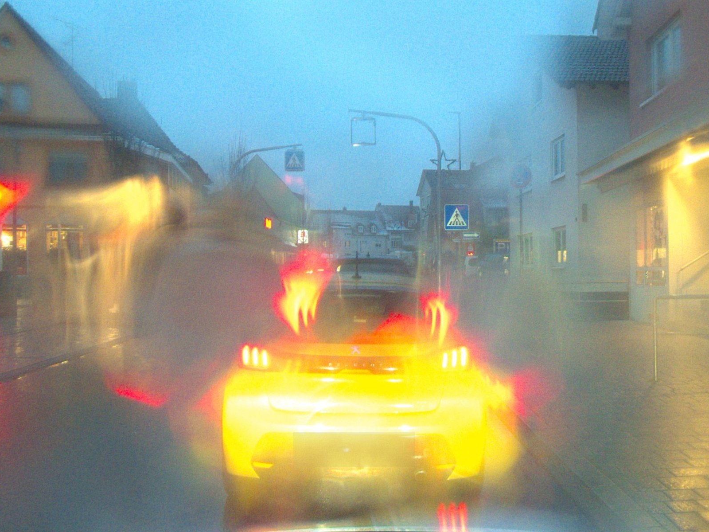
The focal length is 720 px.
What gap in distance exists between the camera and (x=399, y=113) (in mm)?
22155

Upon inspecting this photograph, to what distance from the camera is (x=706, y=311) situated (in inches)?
516

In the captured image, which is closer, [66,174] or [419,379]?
[419,379]

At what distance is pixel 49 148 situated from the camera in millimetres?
34280

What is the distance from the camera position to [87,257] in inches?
1351

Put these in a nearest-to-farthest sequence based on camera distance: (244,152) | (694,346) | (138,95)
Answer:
(694,346) < (138,95) < (244,152)

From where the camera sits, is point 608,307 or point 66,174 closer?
point 608,307

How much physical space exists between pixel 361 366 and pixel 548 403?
402cm

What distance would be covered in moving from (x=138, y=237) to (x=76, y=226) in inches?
124

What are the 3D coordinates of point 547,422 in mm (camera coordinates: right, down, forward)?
(1851, 1428, 6801)

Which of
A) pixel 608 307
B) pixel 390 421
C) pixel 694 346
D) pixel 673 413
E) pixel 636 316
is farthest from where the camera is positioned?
pixel 608 307

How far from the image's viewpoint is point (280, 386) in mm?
4284

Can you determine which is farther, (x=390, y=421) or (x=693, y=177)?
(x=693, y=177)

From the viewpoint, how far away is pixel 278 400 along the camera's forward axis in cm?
428

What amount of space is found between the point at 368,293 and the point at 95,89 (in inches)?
659

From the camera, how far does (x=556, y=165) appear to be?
23.6 m

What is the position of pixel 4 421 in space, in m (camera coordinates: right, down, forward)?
(-3.55, 1.50, 7.38)

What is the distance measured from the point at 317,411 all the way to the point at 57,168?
37.9 m

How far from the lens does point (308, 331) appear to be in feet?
14.3

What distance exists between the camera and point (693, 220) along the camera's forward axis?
1370cm

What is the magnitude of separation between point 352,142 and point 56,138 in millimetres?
18167

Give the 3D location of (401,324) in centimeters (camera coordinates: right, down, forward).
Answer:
(29, 34, 438)

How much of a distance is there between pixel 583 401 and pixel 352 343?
432cm
